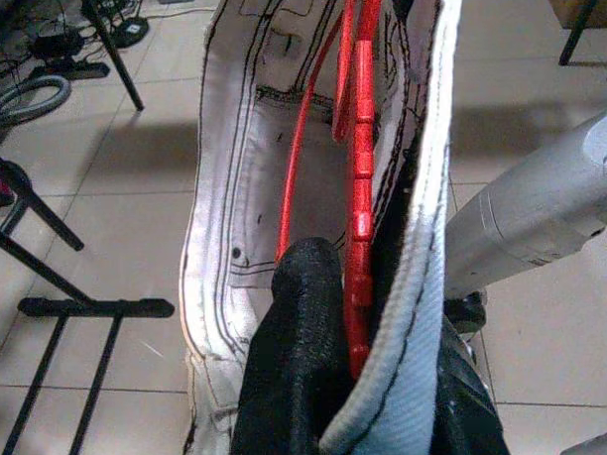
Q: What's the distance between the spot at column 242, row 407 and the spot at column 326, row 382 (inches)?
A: Just about 0.6 in.
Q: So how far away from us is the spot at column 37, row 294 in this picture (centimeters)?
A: 103.7 cm, roughly.
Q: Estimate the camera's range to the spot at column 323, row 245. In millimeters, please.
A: Approximately 82 mm.
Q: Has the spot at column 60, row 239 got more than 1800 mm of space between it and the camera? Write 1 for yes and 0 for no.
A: 0
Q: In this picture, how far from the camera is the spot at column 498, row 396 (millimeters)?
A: 813 mm, roughly.
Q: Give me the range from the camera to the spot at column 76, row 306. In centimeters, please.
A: Depth: 98.6 cm.
